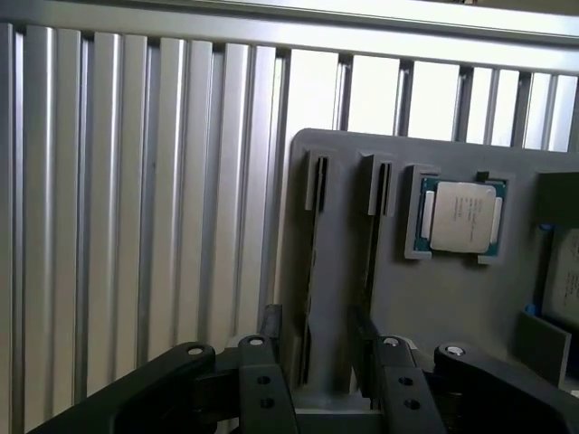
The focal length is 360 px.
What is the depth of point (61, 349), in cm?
23.8
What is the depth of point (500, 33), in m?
0.231
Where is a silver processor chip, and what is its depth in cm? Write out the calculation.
Position in the image: (465, 203)
Edges: (458, 251), (467, 182)
Apparent size = sqrt((467 - 458)**2 + (251 - 182)**2) = 70 px
True size ~ 4.2 cm
Distance = focal length * true size / apparent size = 360 * 4.2 / 70 = 21.6 cm
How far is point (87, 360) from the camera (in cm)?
24.2
